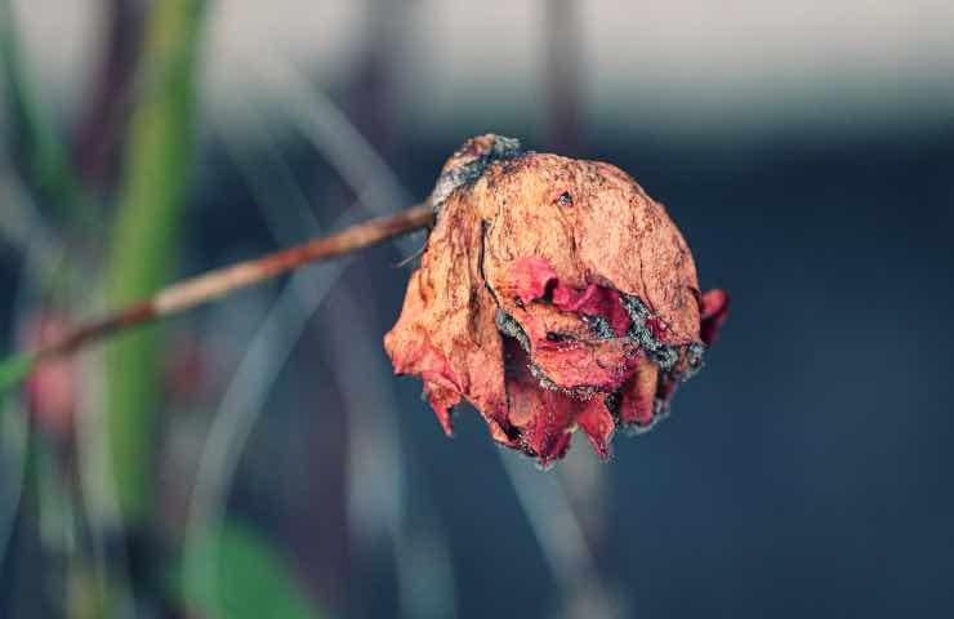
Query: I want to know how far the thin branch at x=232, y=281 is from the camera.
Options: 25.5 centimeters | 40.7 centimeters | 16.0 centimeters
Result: 25.5 centimeters
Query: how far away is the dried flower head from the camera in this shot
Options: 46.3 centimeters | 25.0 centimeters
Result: 25.0 centimeters
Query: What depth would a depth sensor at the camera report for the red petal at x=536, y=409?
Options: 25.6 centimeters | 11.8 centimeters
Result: 25.6 centimeters
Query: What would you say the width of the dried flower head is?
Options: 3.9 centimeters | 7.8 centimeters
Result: 3.9 centimeters
